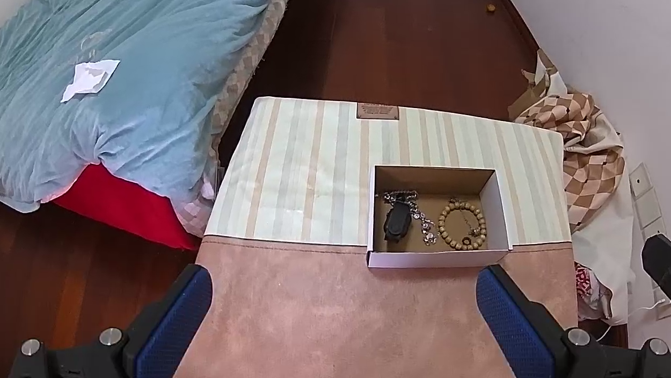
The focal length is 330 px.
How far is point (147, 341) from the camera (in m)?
0.067
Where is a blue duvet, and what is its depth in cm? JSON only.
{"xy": [135, 43], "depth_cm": 47.4}
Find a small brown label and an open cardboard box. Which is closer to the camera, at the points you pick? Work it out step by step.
Small brown label: at (378, 112), depth ≈ 57.8 cm
Open cardboard box: at (436, 261), depth ≈ 39.6 cm
Depths: 39.6 < 57.8
Closer: open cardboard box
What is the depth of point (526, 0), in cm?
133.7
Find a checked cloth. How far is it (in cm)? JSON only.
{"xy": [581, 139], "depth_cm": 76.2}
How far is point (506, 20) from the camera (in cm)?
154.6
